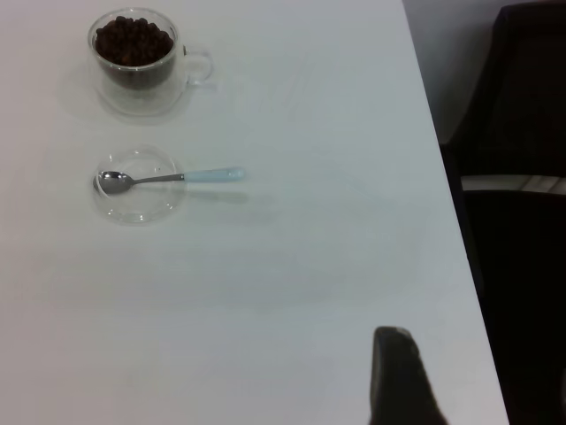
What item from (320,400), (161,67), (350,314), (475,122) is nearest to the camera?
(320,400)

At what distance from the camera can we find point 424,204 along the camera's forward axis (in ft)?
1.837

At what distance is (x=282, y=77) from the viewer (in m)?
0.631

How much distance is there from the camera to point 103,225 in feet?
1.679

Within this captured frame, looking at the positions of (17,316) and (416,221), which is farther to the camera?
(416,221)

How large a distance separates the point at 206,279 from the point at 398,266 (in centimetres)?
18.4

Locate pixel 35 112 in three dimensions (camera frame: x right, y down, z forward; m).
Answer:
(-0.253, -0.110, 0.568)

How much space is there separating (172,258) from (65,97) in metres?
0.227

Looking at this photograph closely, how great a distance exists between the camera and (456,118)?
104.9 cm

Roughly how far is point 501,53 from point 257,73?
0.351 meters

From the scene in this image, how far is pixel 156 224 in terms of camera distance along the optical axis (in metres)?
0.518

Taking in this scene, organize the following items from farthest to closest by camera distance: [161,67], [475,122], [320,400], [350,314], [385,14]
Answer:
[475,122] → [385,14] → [161,67] → [350,314] → [320,400]

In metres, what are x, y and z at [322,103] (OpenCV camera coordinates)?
(0.050, -0.131, 0.618)

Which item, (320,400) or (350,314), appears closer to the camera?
(320,400)

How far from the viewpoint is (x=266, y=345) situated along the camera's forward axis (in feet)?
1.540

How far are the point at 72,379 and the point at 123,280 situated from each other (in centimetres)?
9.2

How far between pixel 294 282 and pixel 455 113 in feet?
2.240

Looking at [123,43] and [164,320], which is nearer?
[164,320]

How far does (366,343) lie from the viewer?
0.479 metres

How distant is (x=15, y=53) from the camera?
1.983 feet

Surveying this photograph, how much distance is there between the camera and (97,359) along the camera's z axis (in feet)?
1.474

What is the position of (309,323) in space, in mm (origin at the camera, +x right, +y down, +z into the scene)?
(28, 96, 483)

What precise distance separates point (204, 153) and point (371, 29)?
28.6cm
